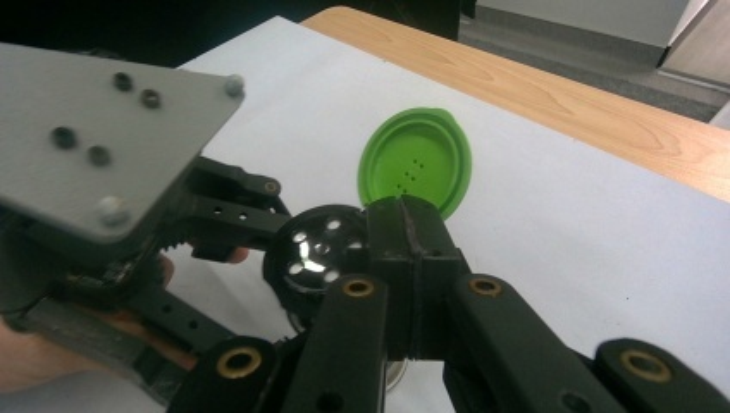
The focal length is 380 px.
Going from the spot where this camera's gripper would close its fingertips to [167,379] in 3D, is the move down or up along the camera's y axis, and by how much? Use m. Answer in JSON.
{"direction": "down", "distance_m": 0.046}

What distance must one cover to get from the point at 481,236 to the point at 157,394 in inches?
7.26

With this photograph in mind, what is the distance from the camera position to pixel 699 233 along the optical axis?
8.43 inches

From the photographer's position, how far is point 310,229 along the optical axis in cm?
9.9

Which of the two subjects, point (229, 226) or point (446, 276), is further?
point (229, 226)

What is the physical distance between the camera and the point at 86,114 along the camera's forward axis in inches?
3.22

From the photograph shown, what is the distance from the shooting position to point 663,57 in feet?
4.351

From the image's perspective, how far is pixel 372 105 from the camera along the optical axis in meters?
0.334

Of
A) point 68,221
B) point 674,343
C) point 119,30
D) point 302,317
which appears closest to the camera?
point 68,221

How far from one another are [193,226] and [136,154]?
66 mm

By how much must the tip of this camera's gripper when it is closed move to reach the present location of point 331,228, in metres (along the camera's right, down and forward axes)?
(-0.017, -0.001, -0.014)

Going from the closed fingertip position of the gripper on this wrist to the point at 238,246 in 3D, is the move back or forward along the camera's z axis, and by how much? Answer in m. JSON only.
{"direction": "forward", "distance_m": 0.064}

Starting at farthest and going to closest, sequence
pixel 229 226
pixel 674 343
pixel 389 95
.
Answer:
1. pixel 389 95
2. pixel 674 343
3. pixel 229 226

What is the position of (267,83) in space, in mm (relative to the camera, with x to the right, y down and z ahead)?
(-98, -125, 380)

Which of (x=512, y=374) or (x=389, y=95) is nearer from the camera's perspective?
(x=512, y=374)

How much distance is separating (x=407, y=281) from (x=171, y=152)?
6.4 centimetres

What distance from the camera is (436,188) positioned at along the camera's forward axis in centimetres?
10.8

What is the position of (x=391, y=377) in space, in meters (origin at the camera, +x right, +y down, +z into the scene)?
(0.013, 0.082, 0.179)

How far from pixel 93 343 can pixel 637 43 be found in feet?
5.806

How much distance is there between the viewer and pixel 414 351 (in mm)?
78

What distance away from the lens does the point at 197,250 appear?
16.9cm

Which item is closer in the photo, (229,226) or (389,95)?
(229,226)

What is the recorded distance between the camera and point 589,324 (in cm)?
19.1

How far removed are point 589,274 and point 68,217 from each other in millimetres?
230

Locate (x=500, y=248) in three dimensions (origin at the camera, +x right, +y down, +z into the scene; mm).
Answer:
(82, 26, 225)

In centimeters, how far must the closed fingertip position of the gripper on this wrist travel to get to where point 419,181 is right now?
1.7
